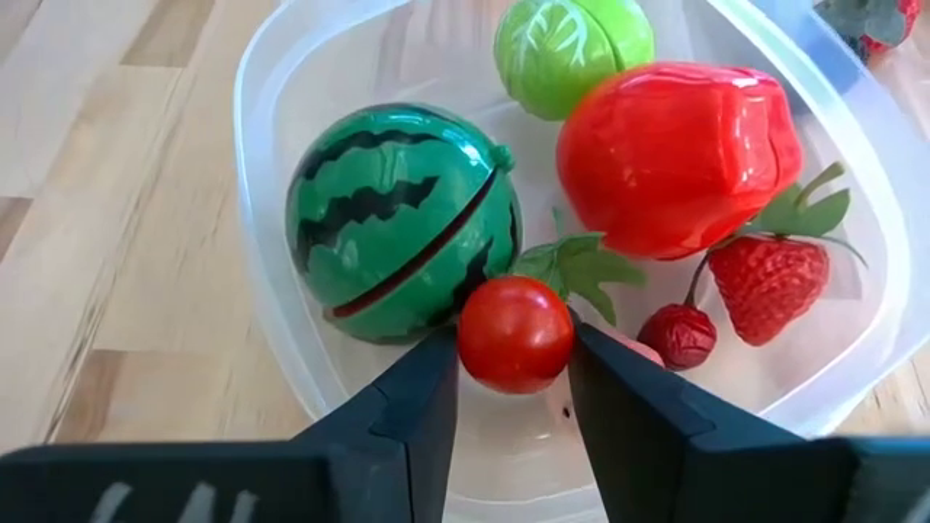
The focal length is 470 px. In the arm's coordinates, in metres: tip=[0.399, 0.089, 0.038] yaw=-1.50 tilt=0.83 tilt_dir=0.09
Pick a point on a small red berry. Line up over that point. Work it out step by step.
Small red berry: pixel (515, 333)
Going straight down, the gripper lands at: (521, 343)
Offset right in the image ≈ -0.003 m
Offset up in the image ≈ -0.003 m
Image right, in the arm's axes = (cos(yaw), sin(yaw)) = (cos(-1.50), sin(-1.50)) = (0.071, -0.997)
Image up, in the arm's axes = (-sin(yaw), cos(yaw)) = (0.997, 0.071)
Move = offset right × image right + offset up × image up = -0.003 × (0.071, -0.997) + (-0.003) × (0.997, 0.071) = (-0.003, 0.003) m
Target = tip + move = (0.399, 0.089) + (-0.003, 0.003) = (0.396, 0.092) m
Length of the move = √((-0.003)² + 0.003²) = 0.004 m
Lined up before the move (within 0.02 m)? 0.004 < 0.02, so yes
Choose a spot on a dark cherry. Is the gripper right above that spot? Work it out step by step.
Dark cherry: pixel (679, 334)
Going straight down, the gripper lands at: (521, 343)
Offset right in the image ≈ 0.048 m
Offset up in the image ≈ 0.011 m
Image right, in the arm's axes = (cos(yaw), sin(yaw)) = (cos(-1.50), sin(-1.50)) = (0.071, -0.997)
Image up, in the arm's axes = (-sin(yaw), cos(yaw)) = (0.997, 0.071)
Move = offset right × image right + offset up × image up = 0.048 × (0.071, -0.997) + 0.011 × (0.997, 0.071) = (0.014, -0.047) m
Target = tip + move = (0.399, 0.089) + (0.014, -0.047) = (0.413, 0.042) m
Length of the move = √(0.014² + (-0.047)²) = 0.049 m
Lined up (within 0.02 m)? 0.049 ≥ 0.02, so no
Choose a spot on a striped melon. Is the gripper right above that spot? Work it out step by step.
Striped melon: pixel (400, 218)
Going straight down, the gripper lands at: (521, 343)
Offset right in the image ≈ -0.027 m
Offset up in the image ≈ 0.023 m
Image right, in the arm's axes = (cos(yaw), sin(yaw)) = (cos(-1.50), sin(-1.50)) = (0.071, -0.997)
Image up, in the arm's axes = (-sin(yaw), cos(yaw)) = (0.997, 0.071)
Move = offset right × image right + offset up × image up = -0.027 × (0.071, -0.997) + 0.023 × (0.997, 0.071) = (0.021, 0.029) m
Target = tip + move = (0.399, 0.089) + (0.021, 0.029) = (0.420, 0.118) m
Length of the move = √(0.021² + 0.029²) = 0.036 m
Lined up (within 0.02 m)? 0.036 ≥ 0.02, so no
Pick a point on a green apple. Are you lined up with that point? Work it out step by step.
Green apple: pixel (571, 47)
Going straight down, the gripper lands at: (521, 343)
Offset right in the image ≈ 0.019 m
Offset up in the image ≈ 0.097 m
Image right, in the arm's axes = (cos(yaw), sin(yaw)) = (cos(-1.50), sin(-1.50)) = (0.071, -0.997)
Image up, in the arm's axes = (-sin(yaw), cos(yaw)) = (0.997, 0.071)
Move = offset right × image right + offset up × image up = 0.019 × (0.071, -0.997) + 0.097 × (0.997, 0.071) = (0.098, -0.012) m
Target = tip + move = (0.399, 0.089) + (0.098, -0.012) = (0.497, 0.077) m
Length of the move = √(0.098² + (-0.012)²) = 0.099 m
Lined up (within 0.02 m)? 0.099 ≥ 0.02, so no
